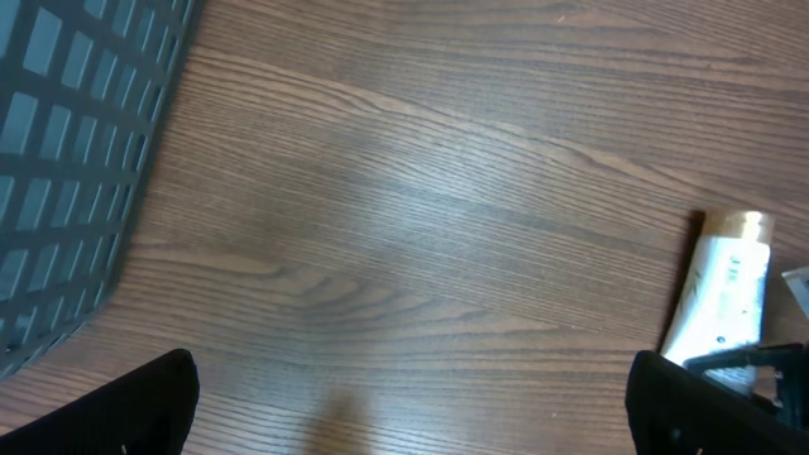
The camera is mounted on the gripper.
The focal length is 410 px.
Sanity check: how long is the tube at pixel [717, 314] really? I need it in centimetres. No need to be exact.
approx. 13 centimetres
